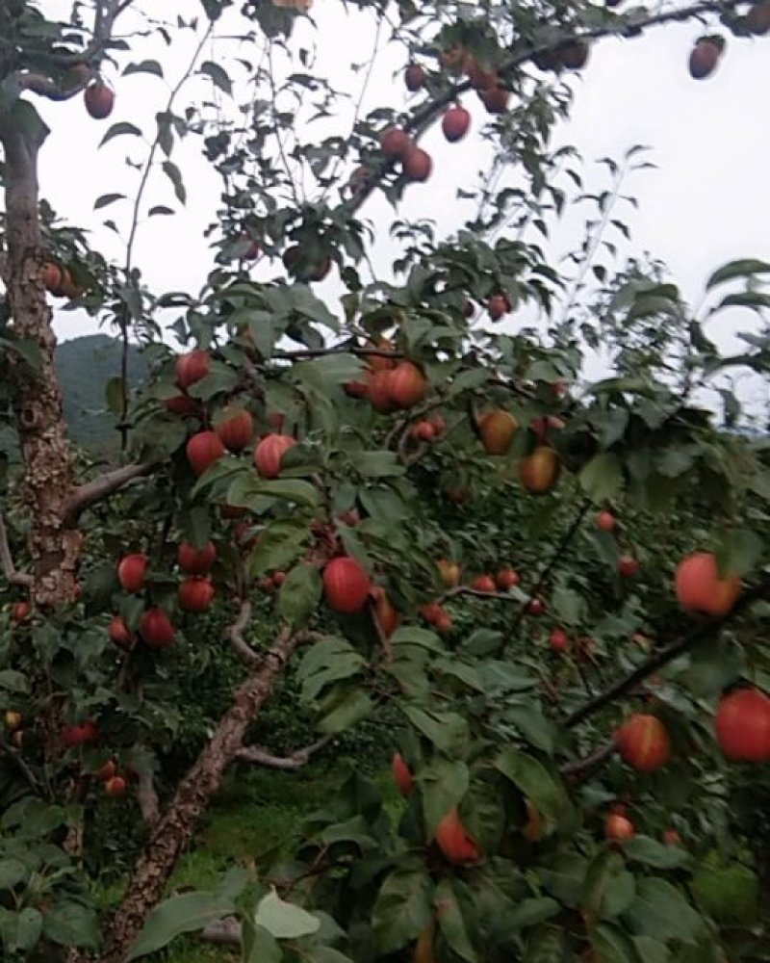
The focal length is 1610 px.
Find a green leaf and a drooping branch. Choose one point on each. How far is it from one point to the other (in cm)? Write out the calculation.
Green leaf: pixel (663, 912), depth ≈ 207.7 cm
Drooping branch: pixel (192, 798), depth ≈ 302.5 cm
Difference in the image plane ≈ 72.0 cm
Depth difference = 302.5 − 207.7 = 94.8 cm
Distance = √(difference in the image plane² + depth difference²) = √(72.0² + 94.8²) = 119.0 cm
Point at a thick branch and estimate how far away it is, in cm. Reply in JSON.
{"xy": [282, 761], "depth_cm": 322.7}
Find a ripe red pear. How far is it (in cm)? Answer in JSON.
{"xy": [705, 585], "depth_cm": 209.1}
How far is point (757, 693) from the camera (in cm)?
209.5
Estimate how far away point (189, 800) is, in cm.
302.5
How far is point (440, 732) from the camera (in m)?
2.008
